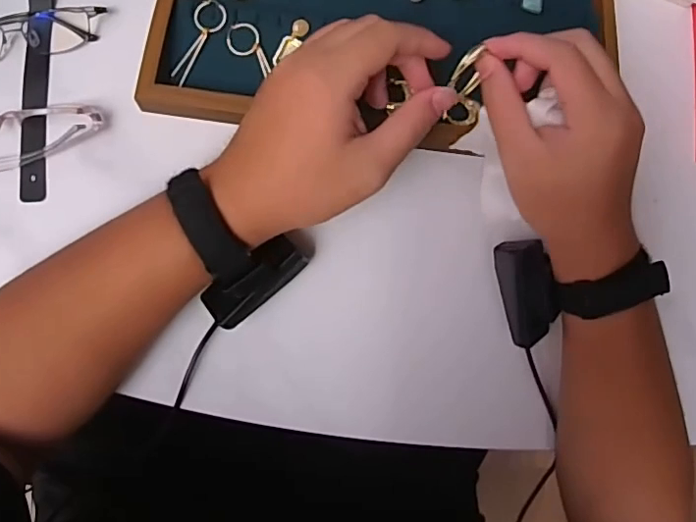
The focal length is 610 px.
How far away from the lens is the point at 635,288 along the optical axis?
344mm

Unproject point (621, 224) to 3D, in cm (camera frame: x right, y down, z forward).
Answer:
(16.2, -1.6, 33.3)

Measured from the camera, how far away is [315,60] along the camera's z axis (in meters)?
0.30

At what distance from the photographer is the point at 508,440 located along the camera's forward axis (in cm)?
42.3

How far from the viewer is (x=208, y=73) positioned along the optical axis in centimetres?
39.0

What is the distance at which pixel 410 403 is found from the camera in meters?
0.41

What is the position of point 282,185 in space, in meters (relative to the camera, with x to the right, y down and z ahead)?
(-0.034, -0.039, 0.312)

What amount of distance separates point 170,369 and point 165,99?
179 mm

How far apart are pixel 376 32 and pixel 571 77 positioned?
0.11 meters

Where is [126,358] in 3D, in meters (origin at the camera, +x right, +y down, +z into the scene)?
(-0.129, 0.062, 0.337)

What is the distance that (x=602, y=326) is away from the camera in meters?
0.36

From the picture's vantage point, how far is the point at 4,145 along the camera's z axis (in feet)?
1.23

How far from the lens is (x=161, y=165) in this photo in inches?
15.54

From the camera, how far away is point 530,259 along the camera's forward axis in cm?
37.2
